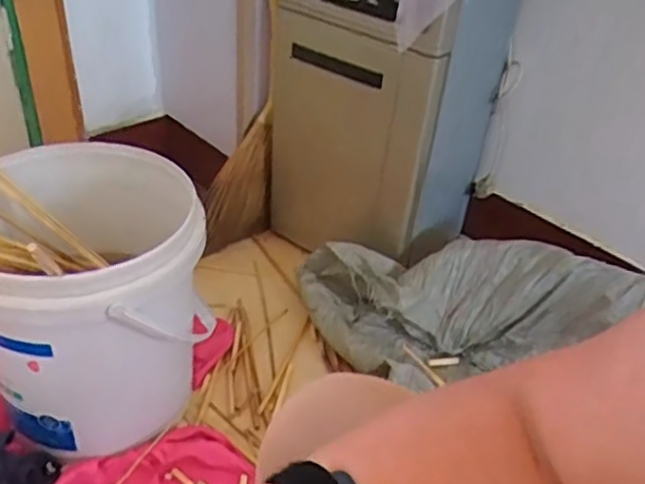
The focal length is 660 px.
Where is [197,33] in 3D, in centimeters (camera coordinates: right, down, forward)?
(-22.1, -36.6, 116.0)

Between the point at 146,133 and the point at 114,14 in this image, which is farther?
the point at 146,133

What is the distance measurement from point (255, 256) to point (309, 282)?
5.61 inches

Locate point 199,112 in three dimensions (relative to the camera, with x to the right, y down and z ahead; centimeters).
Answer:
(-23.3, -24.3, 124.0)

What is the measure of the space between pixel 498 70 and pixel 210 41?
1.623 ft

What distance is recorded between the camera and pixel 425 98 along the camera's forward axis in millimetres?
913

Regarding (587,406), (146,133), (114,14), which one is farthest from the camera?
(146,133)

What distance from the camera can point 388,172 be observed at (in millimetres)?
1054

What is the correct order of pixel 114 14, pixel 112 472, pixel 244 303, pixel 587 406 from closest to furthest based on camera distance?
pixel 587 406 → pixel 112 472 → pixel 244 303 → pixel 114 14

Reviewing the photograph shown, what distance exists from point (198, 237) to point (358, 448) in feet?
1.732

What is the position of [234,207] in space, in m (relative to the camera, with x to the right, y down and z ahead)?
(-0.158, -0.061, 1.178)

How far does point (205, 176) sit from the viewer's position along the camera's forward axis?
128.6cm

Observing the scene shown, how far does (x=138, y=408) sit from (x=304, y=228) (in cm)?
50.2

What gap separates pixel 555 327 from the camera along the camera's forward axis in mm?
925

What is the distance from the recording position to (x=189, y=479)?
81.7 cm

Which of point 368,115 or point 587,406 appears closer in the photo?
point 587,406

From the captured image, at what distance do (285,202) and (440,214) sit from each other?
0.292 meters

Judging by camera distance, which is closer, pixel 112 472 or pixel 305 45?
pixel 112 472

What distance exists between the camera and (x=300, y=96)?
103.4cm

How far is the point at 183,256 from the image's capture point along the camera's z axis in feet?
2.443

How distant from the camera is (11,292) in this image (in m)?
0.667

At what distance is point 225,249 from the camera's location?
1.178 meters

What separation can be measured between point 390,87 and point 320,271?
32.5cm
